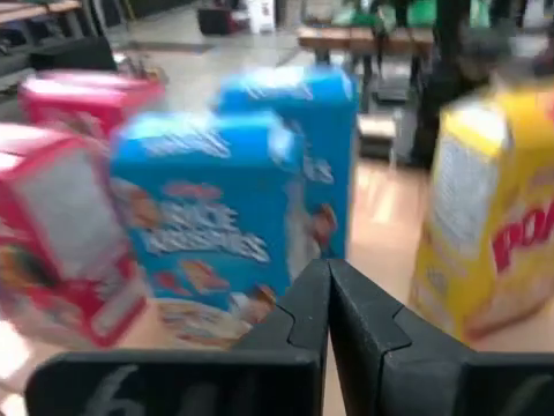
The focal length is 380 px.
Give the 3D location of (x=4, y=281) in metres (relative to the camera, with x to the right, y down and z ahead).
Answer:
(-0.137, 0.037, 0.193)

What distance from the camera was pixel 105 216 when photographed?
191 millimetres

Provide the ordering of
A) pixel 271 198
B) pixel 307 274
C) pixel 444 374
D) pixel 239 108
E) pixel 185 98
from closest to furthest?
pixel 444 374 < pixel 307 274 < pixel 271 198 < pixel 239 108 < pixel 185 98

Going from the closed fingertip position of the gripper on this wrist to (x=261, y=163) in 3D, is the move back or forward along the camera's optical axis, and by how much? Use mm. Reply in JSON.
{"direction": "forward", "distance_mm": 27}

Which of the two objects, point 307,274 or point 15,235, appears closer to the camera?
point 307,274

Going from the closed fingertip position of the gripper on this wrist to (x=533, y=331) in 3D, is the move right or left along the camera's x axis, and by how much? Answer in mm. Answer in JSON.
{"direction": "right", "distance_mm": 134}

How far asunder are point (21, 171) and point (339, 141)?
5.59 inches

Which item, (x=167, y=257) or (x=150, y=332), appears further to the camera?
(x=150, y=332)

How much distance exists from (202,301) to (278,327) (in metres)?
0.12

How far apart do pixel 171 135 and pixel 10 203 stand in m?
0.07

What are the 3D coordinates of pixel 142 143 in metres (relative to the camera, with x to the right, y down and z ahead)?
(-0.053, -0.025, 0.150)

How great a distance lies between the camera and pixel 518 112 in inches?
5.68

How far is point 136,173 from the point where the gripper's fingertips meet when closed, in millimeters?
88

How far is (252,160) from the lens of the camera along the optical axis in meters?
0.14

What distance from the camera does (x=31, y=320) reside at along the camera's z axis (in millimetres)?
211

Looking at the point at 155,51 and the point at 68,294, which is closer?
the point at 68,294

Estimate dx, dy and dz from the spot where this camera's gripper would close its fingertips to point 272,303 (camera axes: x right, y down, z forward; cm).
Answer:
(-1.8, 2.3, 6.1)

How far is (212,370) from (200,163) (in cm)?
11.2

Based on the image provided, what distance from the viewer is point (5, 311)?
21.3cm

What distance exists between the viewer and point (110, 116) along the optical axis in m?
0.20

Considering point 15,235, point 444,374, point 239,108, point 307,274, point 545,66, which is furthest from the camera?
point 545,66

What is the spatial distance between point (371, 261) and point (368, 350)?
0.21 metres

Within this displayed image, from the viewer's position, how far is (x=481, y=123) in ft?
0.49

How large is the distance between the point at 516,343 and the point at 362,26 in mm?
1585

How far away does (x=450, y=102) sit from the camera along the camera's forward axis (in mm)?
551

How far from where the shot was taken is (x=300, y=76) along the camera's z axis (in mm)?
201

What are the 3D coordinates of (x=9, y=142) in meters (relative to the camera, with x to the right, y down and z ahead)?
(-0.110, -0.027, 0.159)
